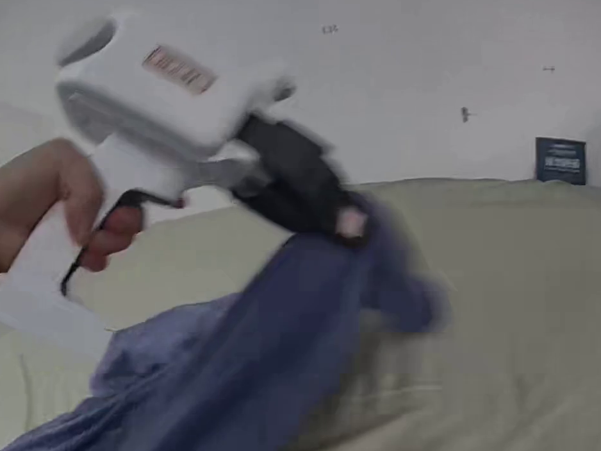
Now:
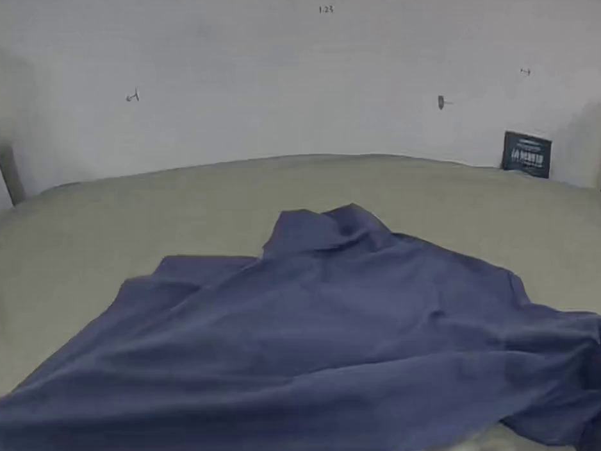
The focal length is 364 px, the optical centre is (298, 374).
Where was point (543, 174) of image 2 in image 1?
[580, 180]
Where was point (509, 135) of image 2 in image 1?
[540, 141]
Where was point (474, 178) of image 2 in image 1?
[507, 198]
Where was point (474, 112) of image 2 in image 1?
[500, 121]
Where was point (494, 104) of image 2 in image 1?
[520, 110]
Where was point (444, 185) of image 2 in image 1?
[475, 213]
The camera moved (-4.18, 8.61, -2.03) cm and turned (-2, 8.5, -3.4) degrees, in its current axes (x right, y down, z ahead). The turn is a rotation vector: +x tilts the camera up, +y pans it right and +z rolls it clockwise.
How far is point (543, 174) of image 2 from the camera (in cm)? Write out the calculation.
Match in image 1: (580, 180)
Lens distortion: too large to triangulate
Depth ~ 91.2 cm
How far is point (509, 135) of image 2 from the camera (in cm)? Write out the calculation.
Match in image 1: (540, 141)
Lens distortion: too large to triangulate
Depth ~ 86.1 cm
